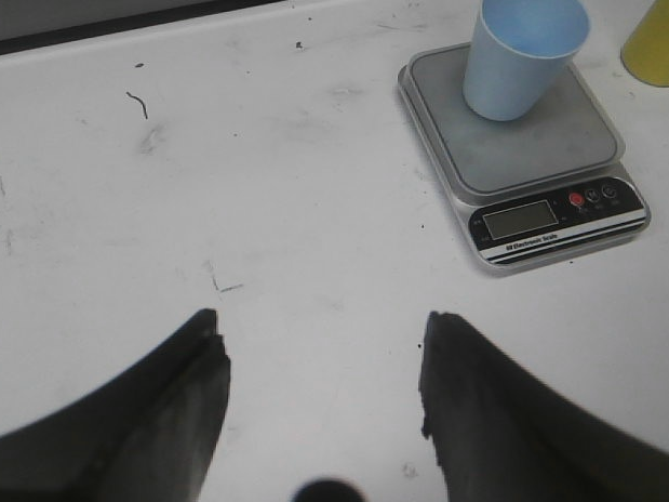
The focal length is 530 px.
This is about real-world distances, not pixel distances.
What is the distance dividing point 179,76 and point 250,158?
110mm

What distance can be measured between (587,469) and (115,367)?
0.354 metres

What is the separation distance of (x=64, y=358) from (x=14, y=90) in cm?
24.9

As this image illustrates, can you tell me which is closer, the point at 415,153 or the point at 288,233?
the point at 288,233

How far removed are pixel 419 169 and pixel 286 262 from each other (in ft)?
0.454

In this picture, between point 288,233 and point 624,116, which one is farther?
point 624,116

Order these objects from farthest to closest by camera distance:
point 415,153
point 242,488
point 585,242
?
1. point 415,153
2. point 585,242
3. point 242,488

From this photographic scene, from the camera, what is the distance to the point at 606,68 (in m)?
0.499

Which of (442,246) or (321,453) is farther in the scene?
(442,246)

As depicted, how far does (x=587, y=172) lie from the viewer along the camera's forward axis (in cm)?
41.5

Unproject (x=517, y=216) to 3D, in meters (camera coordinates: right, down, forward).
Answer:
(0.139, -0.026, 0.404)

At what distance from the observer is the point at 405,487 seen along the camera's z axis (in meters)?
0.345

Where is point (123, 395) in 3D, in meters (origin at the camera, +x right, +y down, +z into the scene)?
(-0.032, 0.022, 0.083)

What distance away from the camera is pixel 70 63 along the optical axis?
0.473 metres

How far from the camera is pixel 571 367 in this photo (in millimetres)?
381

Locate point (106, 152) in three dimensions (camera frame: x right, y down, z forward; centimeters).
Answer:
(-18.8, -8.2, 43.6)

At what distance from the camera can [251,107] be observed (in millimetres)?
462

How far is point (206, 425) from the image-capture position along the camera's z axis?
0.107 m

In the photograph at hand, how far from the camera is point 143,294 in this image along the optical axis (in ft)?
1.272

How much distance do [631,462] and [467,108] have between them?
38.9 centimetres

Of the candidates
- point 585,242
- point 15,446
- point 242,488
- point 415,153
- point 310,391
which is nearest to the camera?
point 15,446

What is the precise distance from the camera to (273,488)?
34.1cm

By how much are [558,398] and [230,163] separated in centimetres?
38.5
